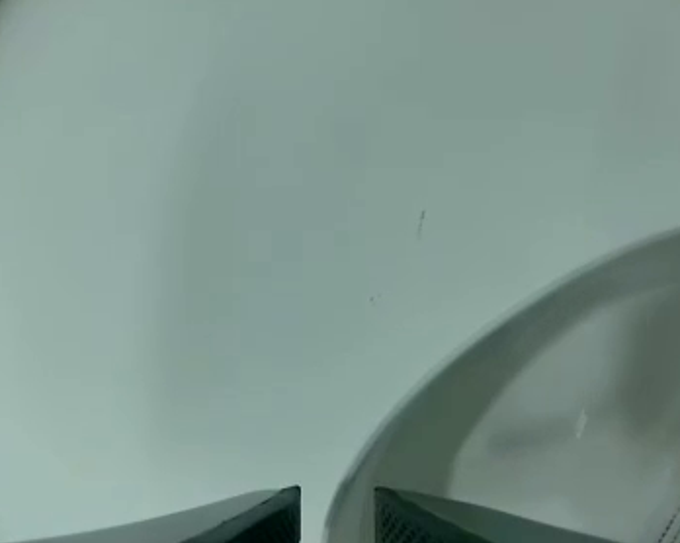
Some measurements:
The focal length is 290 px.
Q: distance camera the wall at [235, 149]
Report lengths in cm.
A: 24.9
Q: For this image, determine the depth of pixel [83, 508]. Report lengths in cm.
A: 23.8
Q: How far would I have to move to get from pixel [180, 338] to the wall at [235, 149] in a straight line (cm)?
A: 17.2
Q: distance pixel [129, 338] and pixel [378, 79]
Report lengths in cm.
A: 32.3
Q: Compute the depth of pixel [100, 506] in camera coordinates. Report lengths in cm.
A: 23.5
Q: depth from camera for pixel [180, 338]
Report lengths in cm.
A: 23.9
